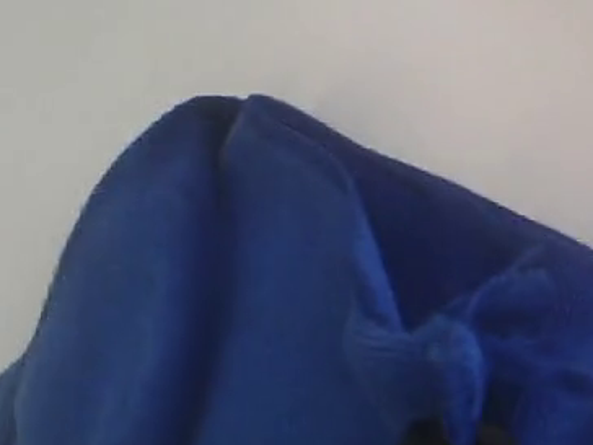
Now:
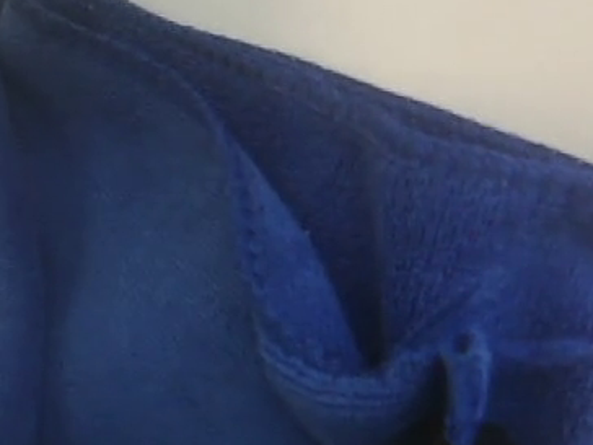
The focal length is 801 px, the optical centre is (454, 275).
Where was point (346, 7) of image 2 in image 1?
[510, 157]
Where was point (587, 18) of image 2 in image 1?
out of view
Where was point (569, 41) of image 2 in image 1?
out of view
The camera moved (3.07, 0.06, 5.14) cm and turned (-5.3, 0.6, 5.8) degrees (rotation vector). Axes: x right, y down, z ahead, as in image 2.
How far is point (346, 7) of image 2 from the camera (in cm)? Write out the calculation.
Match in image 1: (510, 157)
Lens distortion: small
Corrected for the turn = (510, 157) rotated by (5.3, -0.6, -5.8) degrees = (486, 75)
Parallax in x = 486 - 346 = 140 px
Pixels from centre = 486 - 454 = 32 px
Depth = (focal length × move right - pixels from centre × move ahead) / parallax = (801 × 3.07 - 32 × 5.14) / 140 = (2459.07 - 164.48) / 140 = 2294.59 / 140 = 16.4 cm
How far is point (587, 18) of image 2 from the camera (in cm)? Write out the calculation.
Match in image 1: out of view, so can't triangulate
Depth ≈ 14.3 cm
